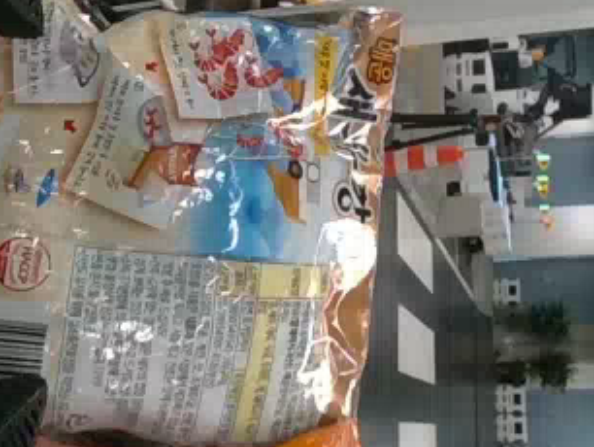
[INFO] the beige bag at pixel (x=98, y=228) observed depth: 228 millimeters
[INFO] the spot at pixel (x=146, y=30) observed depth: 242 millimeters
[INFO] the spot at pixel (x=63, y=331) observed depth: 221 millimeters
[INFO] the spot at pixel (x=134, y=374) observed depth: 227 millimeters
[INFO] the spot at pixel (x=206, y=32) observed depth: 249 millimeters
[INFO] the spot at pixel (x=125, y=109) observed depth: 232 millimeters
